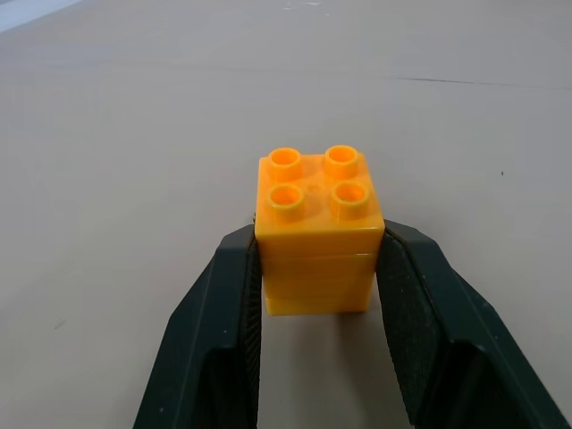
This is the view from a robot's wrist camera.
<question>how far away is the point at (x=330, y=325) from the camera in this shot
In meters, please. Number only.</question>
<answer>0.097</answer>
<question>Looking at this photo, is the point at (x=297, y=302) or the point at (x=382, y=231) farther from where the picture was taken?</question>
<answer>point at (x=297, y=302)</answer>
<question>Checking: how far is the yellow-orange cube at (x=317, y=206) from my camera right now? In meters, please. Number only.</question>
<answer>0.087</answer>
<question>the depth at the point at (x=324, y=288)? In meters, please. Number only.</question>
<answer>0.100</answer>
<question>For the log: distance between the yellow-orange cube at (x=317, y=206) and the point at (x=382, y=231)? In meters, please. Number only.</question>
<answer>0.016</answer>
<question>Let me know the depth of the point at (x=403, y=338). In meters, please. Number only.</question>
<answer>0.073</answer>
